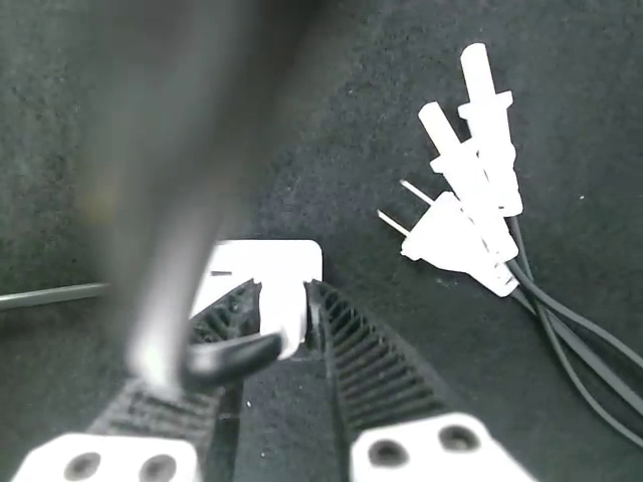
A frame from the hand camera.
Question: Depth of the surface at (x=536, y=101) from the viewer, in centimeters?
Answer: Approximately 14.9 cm

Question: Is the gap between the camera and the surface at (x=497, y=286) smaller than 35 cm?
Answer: Yes

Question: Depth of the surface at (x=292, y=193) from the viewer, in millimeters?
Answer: Approximately 155 mm

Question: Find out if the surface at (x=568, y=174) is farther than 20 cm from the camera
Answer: No

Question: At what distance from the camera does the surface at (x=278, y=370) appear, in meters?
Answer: Approximately 0.164 m

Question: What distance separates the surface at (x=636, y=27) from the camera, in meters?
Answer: Approximately 0.144 m

